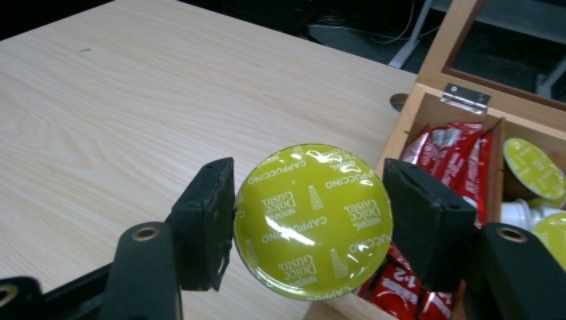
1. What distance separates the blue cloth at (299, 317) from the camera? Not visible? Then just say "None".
None
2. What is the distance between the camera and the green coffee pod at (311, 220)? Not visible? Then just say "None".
8.0cm.
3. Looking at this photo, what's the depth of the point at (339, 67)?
It's 43.5cm away.
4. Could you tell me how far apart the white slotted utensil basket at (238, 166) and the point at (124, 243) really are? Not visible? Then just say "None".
None
